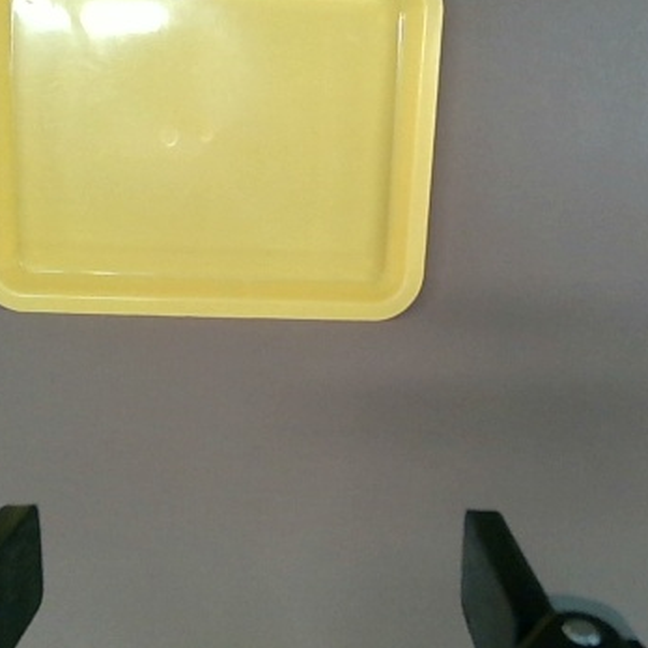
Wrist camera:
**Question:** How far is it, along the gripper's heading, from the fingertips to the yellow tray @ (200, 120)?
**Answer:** 0.395 m.

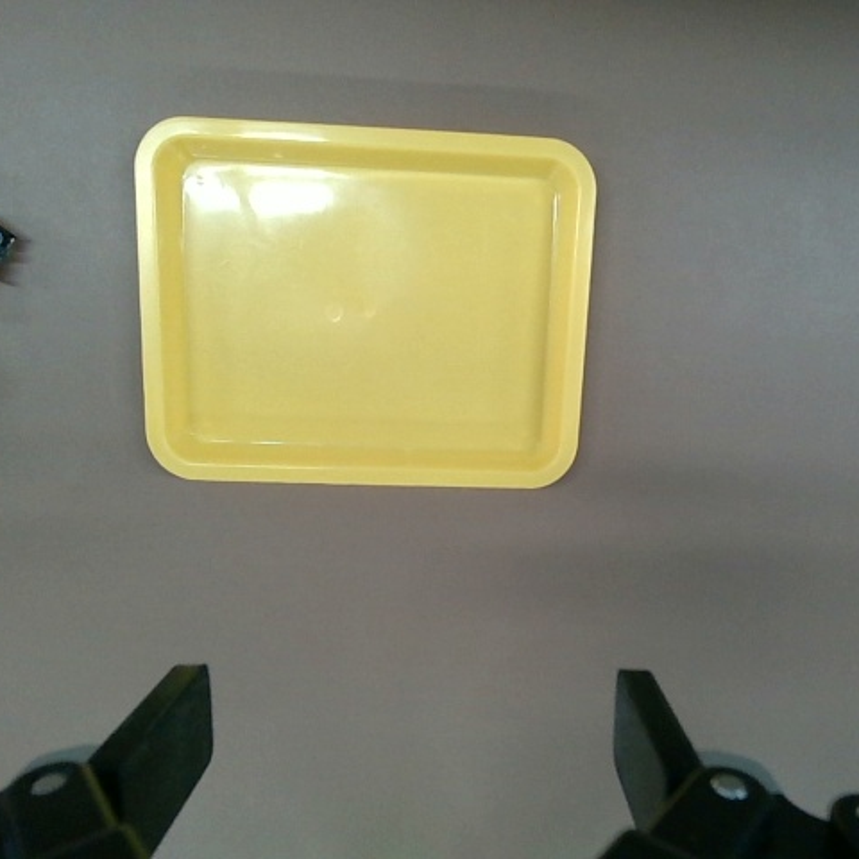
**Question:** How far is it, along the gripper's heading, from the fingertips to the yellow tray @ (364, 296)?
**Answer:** 0.395 m.

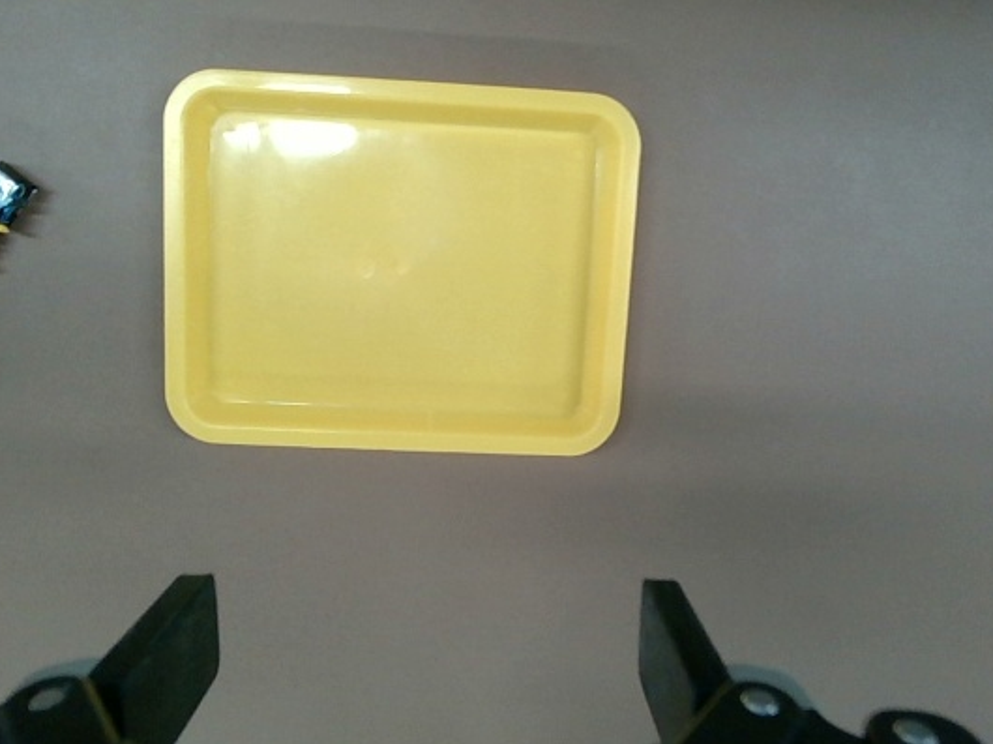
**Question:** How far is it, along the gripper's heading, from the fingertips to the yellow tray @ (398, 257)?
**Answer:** 0.392 m.

